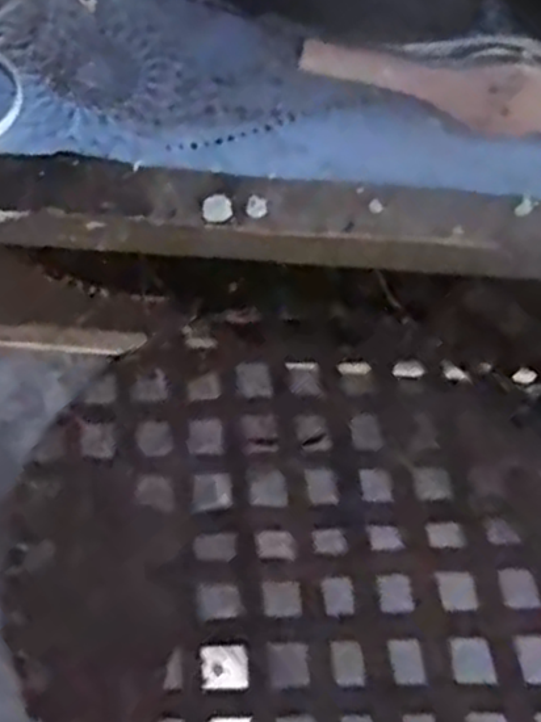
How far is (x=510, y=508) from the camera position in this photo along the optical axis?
0.658 metres

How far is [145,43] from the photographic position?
0.678 metres

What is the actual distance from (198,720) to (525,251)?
1.154ft

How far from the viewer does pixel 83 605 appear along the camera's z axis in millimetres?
631

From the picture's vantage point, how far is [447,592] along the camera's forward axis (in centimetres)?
63.3

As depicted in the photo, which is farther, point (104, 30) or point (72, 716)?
point (104, 30)

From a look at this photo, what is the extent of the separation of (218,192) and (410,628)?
0.295m

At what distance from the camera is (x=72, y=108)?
0.649 metres

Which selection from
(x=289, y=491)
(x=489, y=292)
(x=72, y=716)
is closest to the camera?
(x=72, y=716)

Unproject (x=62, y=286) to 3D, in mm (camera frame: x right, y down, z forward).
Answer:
(-201, -73, 902)

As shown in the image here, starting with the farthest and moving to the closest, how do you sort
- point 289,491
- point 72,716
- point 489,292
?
point 489,292, point 289,491, point 72,716

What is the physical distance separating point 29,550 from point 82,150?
0.886ft

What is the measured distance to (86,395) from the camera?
0.697 metres

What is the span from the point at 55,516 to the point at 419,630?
244 millimetres

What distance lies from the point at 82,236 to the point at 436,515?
0.298 metres

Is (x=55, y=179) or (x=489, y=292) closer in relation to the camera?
(x=55, y=179)

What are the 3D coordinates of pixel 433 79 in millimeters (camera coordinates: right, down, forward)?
(110, -190, 622)

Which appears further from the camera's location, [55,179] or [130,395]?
[130,395]

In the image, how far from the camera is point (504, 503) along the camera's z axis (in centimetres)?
66.0

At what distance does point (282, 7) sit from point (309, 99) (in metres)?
0.103

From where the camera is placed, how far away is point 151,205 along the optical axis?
0.618 meters

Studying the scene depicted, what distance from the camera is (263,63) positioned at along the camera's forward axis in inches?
26.70

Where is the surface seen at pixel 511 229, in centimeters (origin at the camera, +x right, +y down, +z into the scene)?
(15.9, -9.0, 63.5)
